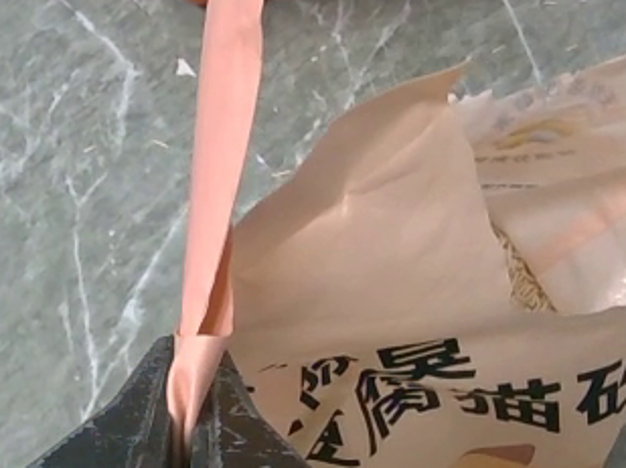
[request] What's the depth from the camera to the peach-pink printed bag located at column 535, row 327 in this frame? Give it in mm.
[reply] 183 millimeters.
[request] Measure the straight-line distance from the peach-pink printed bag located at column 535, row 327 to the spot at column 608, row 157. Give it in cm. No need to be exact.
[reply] 5 centimeters.
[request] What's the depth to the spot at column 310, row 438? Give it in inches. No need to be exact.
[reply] 8 inches.
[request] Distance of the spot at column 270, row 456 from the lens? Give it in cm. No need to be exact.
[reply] 9 centimeters.
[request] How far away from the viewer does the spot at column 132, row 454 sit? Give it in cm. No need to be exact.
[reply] 9 centimeters.
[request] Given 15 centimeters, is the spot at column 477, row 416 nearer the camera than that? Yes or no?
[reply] No.
